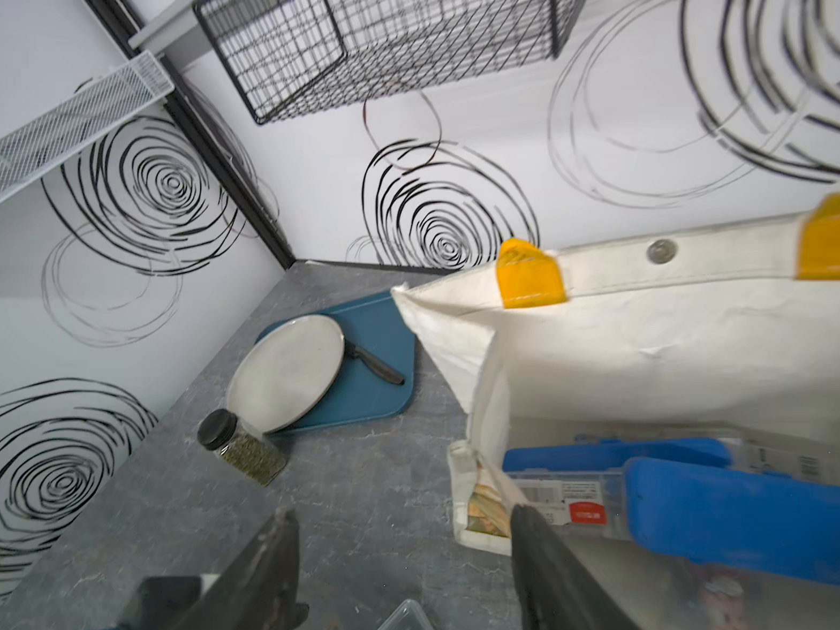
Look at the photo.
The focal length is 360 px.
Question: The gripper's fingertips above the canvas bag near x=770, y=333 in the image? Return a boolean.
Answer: False

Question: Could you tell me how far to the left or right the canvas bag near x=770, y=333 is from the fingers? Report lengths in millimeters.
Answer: 198 mm right

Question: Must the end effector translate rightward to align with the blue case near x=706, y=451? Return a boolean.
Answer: True

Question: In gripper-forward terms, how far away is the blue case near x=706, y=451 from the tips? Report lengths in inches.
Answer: 4.7 in

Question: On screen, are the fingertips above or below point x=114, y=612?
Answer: Above

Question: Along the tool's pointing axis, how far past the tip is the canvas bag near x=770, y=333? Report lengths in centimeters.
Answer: 11.0 cm

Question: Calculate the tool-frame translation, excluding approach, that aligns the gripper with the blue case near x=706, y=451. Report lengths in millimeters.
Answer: 204 mm right; 95 mm down

